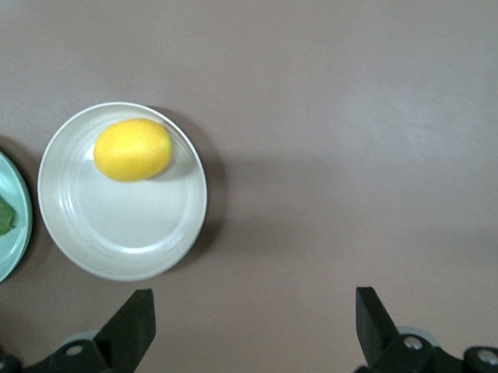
Tell me the sideways offset of the lemon at (133, 149) relative to the end effector. [cm] A rough figure will do. 13 to the left
The lemon at (133, 149) - up or down from the gripper's centerline in the wrist image? up
Lateral shift needed to align the end effector with the mint plate at (16, 230), in cm? A rough figure will do. 30 to the left
I need the approach-axis distance from the fingertips to the mint plate at (16, 230). [cm] A rough figure will do. Leave out the unit. 25
How far in front of the end effector tip, along its axis, is the lemon at (133, 149), in cm? A rough figure will do. Leave out the unit. 18
